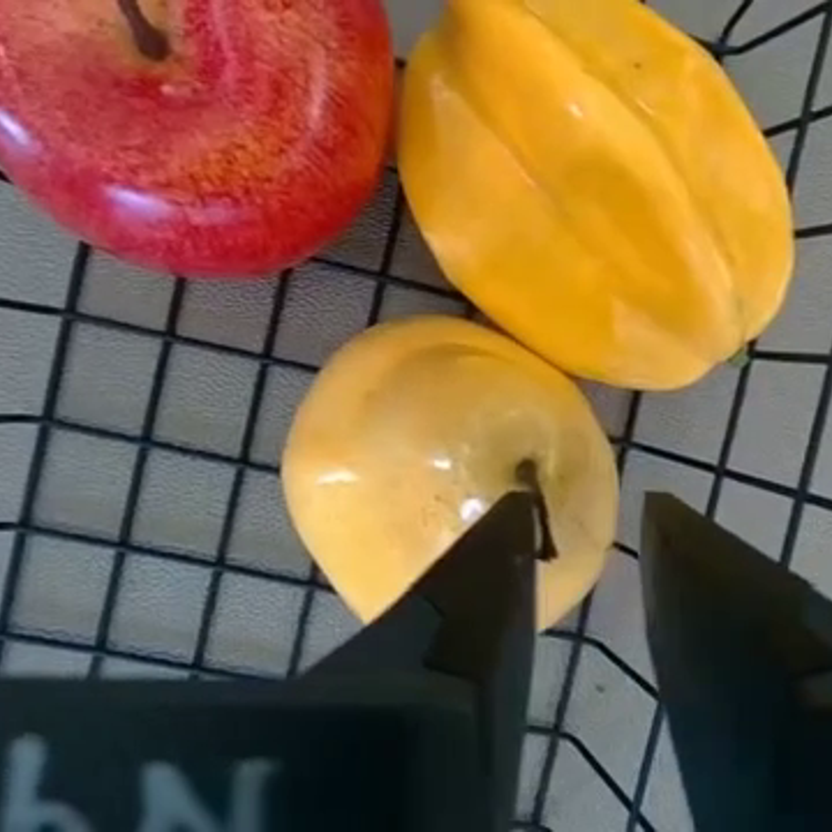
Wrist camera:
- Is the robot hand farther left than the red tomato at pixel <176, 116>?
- No.
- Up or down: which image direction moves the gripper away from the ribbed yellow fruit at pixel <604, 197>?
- Down.
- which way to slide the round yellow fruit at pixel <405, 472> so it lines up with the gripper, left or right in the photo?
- Right.
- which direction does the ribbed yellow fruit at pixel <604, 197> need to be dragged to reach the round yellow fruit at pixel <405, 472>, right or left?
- Left.
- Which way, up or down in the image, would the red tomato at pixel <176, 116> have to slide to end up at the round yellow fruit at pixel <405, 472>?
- Down.
